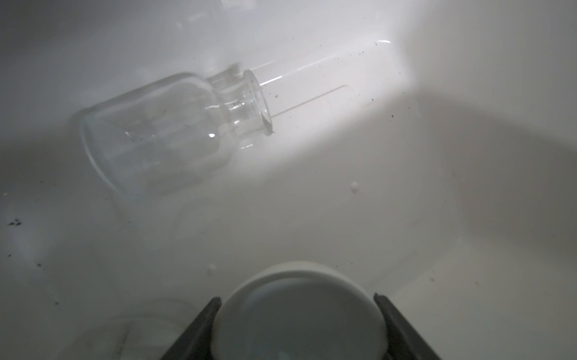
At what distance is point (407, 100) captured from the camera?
6.96 inches

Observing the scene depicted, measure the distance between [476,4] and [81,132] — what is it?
0.259 meters

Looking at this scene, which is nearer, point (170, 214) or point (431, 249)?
point (170, 214)

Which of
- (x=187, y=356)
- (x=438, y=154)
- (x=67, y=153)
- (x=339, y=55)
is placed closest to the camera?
(x=187, y=356)

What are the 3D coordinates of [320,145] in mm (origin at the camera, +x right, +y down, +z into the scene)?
(24, -23, 159)

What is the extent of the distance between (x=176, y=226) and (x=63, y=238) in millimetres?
59

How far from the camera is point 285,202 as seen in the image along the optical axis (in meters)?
0.152

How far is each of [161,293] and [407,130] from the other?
20.8cm

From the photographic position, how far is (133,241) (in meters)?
0.135

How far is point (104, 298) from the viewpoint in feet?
0.431

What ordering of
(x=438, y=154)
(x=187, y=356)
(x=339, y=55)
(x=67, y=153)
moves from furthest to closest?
(x=438, y=154), (x=339, y=55), (x=67, y=153), (x=187, y=356)

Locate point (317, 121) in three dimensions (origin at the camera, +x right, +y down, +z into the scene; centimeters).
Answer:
(2.2, -4.0, 15.8)

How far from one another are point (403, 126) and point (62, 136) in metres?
0.227

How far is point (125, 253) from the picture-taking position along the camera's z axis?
0.441ft

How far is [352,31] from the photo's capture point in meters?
0.163

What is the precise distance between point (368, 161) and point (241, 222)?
104 millimetres

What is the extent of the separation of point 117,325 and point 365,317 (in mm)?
135

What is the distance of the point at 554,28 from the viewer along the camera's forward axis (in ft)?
0.396

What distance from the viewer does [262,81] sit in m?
0.148

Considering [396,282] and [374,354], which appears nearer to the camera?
[374,354]

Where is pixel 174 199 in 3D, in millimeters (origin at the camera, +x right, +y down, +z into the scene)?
(-69, 11, 137)

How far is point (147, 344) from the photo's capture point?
12.5 centimetres

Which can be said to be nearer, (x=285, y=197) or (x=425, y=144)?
(x=285, y=197)
